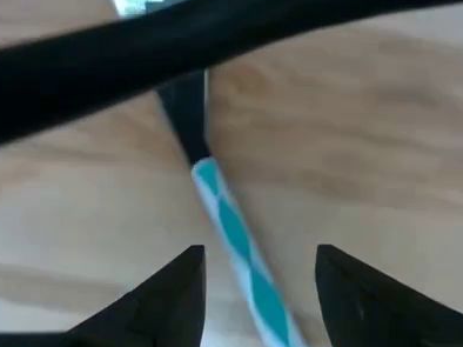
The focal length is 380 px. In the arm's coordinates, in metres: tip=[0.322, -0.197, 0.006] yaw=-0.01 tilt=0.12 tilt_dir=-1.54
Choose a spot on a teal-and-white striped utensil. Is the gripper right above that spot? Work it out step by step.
Teal-and-white striped utensil: pixel (249, 274)
Going straight down, the gripper lands at: (262, 238)
Offset right in the image ~ -0.004 m
Offset up in the image ~ -0.012 m
Image right, in the arm's axes = (cos(yaw), sin(yaw)) = (cos(-0.01), sin(-0.01)) = (1.000, -0.010)
Image up, in the arm's axes = (-sin(yaw), cos(yaw)) = (0.010, 1.000)
Move = offset right * image right + offset up * image up = -0.004 * (1.000, -0.010) + (-0.012) * (0.010, 1.000) = (-0.004, -0.012) m
Goal = tip + move = (0.322, -0.197) + (-0.004, -0.012) = (0.318, -0.209) m
Length of the move = sqrt((-0.004)**2 + (-0.012)**2) = 0.013 m
Lined up (within 0.02 m)? 0.013 < 0.02, so yes
